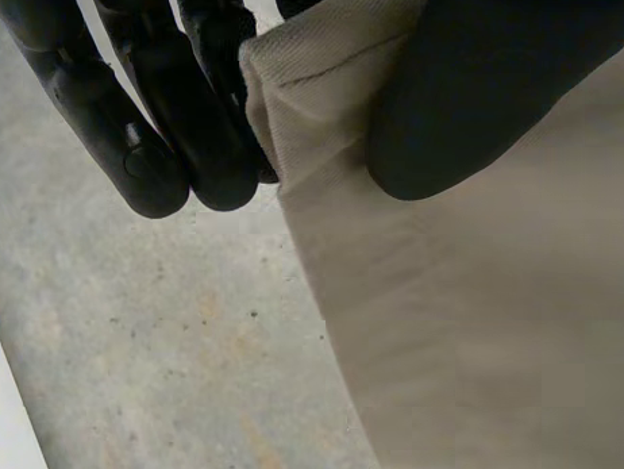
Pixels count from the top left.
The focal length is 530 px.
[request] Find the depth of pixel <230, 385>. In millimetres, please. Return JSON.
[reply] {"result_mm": 602}
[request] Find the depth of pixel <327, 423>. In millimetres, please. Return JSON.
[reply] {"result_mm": 567}
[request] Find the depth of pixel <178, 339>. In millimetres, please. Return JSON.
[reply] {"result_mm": 633}
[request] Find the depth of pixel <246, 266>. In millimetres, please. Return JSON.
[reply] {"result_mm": 650}
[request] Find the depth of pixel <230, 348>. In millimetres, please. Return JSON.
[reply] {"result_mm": 618}
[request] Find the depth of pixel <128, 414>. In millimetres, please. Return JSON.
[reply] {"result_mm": 612}
